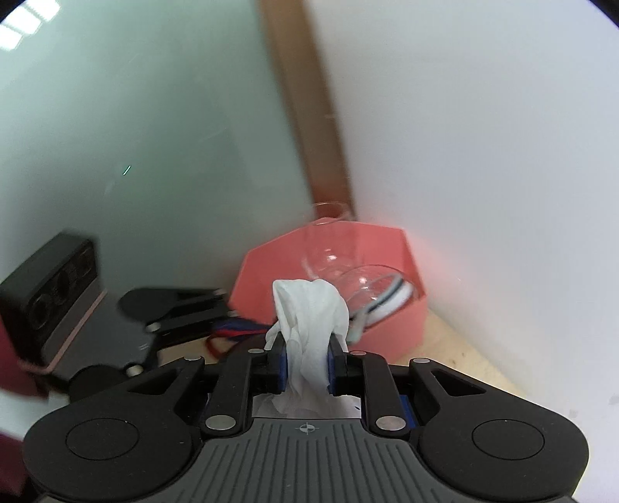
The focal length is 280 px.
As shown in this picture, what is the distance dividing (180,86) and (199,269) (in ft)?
0.94

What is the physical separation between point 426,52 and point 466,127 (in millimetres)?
87

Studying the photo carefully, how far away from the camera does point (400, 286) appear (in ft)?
1.10

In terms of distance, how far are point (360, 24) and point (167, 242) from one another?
1.329 ft

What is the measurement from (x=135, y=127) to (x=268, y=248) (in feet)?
0.88

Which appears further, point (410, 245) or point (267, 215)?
point (267, 215)

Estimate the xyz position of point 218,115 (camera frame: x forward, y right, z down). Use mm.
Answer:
(346, -126, -215)

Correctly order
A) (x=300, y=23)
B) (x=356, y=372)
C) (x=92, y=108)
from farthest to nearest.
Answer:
(x=300, y=23), (x=92, y=108), (x=356, y=372)

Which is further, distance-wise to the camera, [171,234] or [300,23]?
[171,234]

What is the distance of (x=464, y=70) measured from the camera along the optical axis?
18.6 centimetres

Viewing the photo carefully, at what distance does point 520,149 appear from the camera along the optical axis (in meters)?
0.18

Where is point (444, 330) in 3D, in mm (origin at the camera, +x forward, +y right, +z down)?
(337, 171, 74)

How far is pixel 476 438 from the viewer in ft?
0.15

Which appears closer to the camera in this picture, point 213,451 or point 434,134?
point 213,451

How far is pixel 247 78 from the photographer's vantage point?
33.1 cm

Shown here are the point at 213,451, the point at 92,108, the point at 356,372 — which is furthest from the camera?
the point at 92,108

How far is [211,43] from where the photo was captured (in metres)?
0.28

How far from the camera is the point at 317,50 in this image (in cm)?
32.9

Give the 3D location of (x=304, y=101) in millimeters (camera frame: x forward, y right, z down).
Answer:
(366, -8, -245)

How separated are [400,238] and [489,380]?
22.2 cm

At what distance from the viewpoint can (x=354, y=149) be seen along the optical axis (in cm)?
40.3

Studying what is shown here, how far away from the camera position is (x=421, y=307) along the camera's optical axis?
1.006 ft

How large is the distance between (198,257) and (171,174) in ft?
0.46
